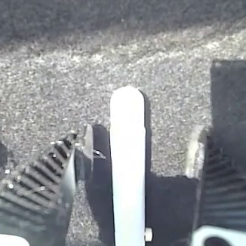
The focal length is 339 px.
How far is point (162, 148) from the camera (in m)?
0.136
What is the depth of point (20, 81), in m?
0.129
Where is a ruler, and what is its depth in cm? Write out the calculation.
Pixel: (127, 208)
Edge pixels: (111, 179), (144, 177)
Size in pixels = sqrt((144 - 111)**2 + (179 - 177)**2) = 33 px
Actual size ~ 1.3 cm
Depth = focal length * actual size / size in pixels = 339 * 1.3 / 33 = 13.4 cm
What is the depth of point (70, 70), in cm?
12.7
